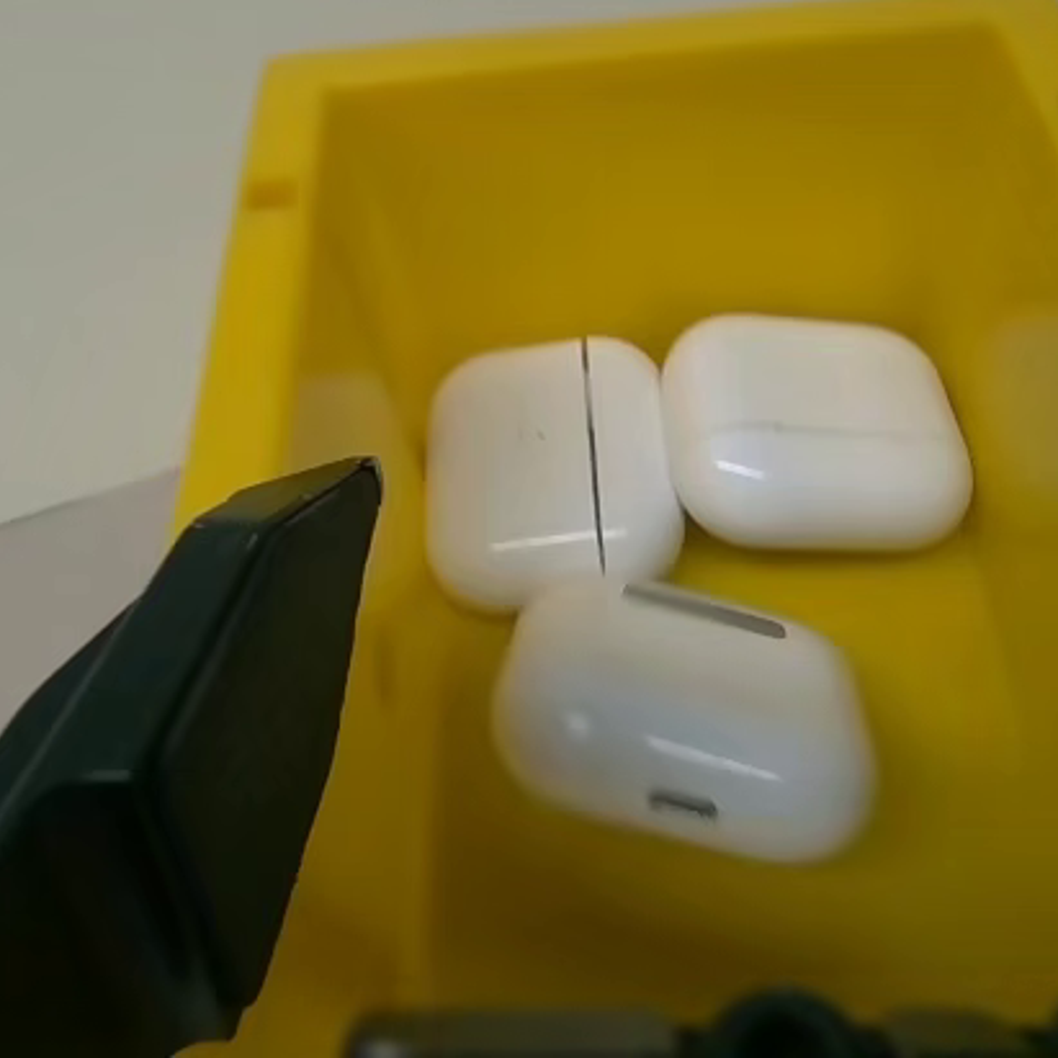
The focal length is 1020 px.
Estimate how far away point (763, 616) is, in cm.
15.0
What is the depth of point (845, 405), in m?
0.158
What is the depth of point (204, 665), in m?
0.063
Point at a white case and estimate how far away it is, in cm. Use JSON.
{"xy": [686, 719], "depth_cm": 13.5}
